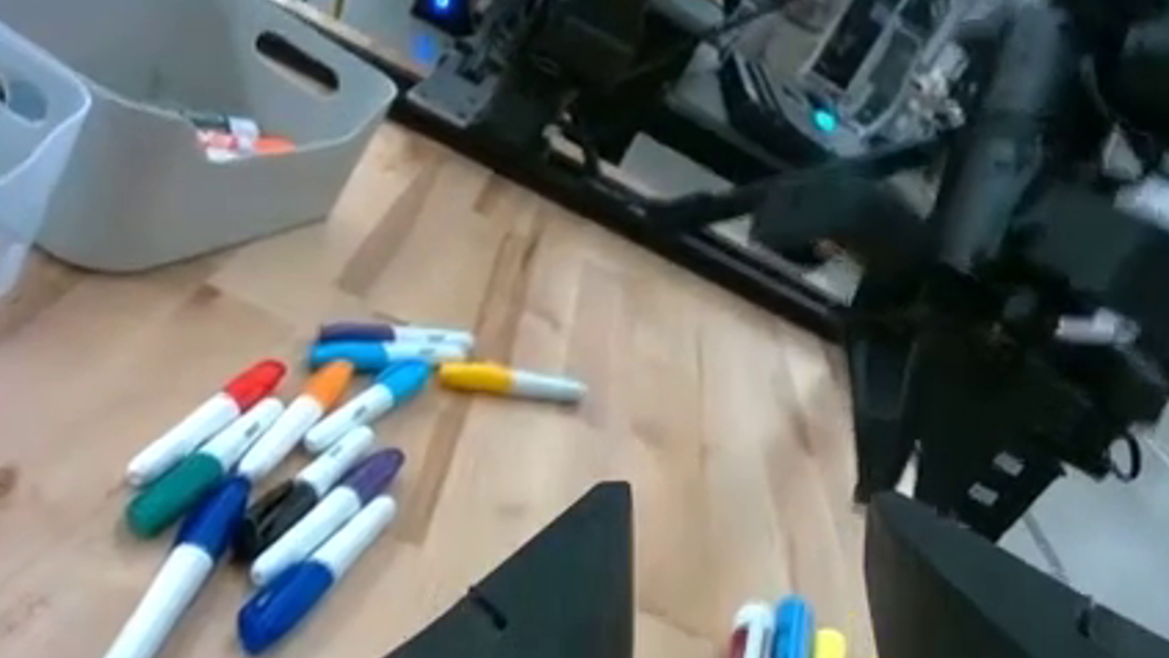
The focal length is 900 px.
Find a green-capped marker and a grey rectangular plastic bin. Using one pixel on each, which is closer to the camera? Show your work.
Green-capped marker: pixel (183, 485), depth ≈ 29.9 cm
Grey rectangular plastic bin: pixel (178, 45), depth ≈ 53.3 cm
Depths: 29.9 < 53.3
Closer to the camera: green-capped marker
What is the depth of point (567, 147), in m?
0.745
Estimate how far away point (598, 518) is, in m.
0.096
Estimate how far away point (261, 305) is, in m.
0.410
